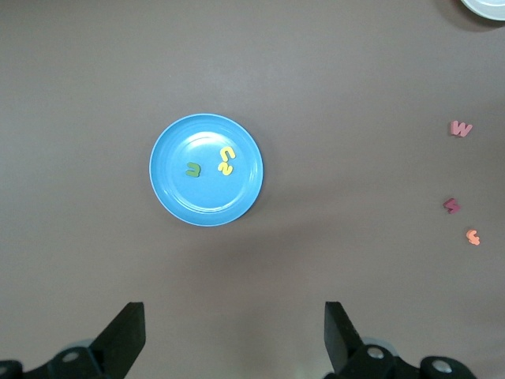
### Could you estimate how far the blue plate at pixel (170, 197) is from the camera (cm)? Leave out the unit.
54.7

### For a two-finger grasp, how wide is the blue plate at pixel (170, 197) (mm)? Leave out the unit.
199

